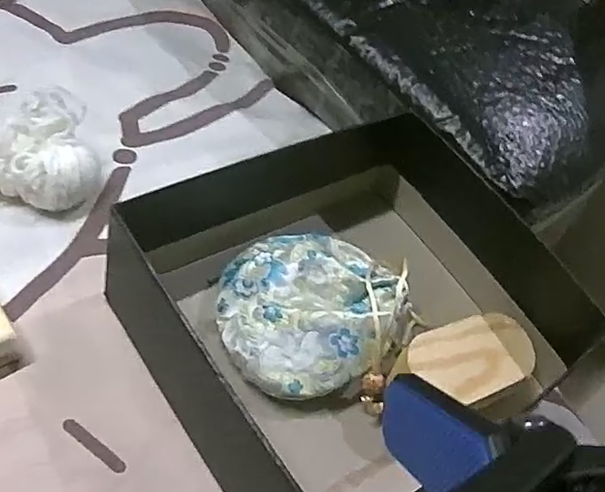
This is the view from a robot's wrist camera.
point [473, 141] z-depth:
39.3cm
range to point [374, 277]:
35.3cm
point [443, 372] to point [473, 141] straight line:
14.2cm
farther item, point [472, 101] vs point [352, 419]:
point [472, 101]
